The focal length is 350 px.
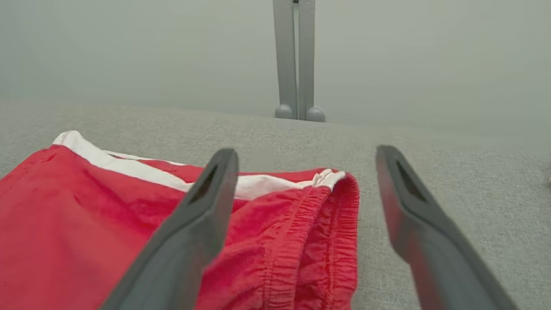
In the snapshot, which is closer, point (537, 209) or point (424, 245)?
point (424, 245)

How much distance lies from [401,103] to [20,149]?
1.986ft

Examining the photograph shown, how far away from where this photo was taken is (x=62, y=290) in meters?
0.226

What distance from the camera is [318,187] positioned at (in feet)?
0.768

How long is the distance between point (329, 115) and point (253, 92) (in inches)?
6.75

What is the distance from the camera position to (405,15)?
581mm

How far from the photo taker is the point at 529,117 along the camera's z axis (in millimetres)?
616

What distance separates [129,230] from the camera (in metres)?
0.266

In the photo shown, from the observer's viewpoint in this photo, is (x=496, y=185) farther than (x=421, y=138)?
No

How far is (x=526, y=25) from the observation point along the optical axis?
535 mm

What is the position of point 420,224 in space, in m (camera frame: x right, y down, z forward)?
(0.033, 0.016, 0.080)

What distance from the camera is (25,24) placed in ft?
2.709

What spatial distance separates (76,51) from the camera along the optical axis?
0.828 metres

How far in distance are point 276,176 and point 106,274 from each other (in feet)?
0.426

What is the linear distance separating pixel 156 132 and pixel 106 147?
0.181 feet

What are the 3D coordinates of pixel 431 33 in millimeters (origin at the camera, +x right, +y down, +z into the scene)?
(273, -211, 585)

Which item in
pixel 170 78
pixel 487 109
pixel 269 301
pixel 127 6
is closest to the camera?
pixel 269 301

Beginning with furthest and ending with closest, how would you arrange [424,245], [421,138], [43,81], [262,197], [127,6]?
[43,81] → [127,6] → [421,138] → [262,197] → [424,245]

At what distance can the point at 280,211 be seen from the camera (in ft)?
0.747

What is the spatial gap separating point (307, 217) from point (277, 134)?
208 millimetres

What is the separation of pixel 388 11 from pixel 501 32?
192 mm

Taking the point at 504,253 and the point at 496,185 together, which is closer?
the point at 504,253

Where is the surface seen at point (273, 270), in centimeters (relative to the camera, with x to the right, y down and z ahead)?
(-0.1, 5.9, 18.4)
